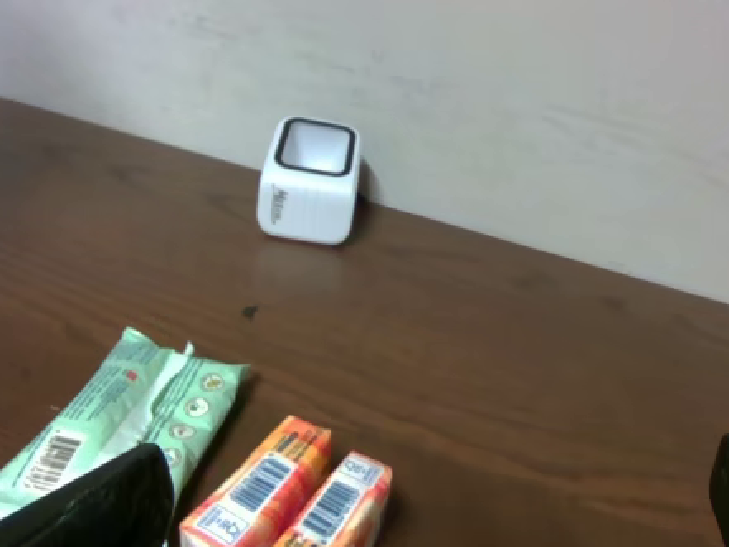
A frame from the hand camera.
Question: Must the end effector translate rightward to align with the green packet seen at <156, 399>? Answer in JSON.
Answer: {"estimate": false}

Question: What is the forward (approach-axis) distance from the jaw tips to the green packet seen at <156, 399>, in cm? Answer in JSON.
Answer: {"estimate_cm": 16.1}

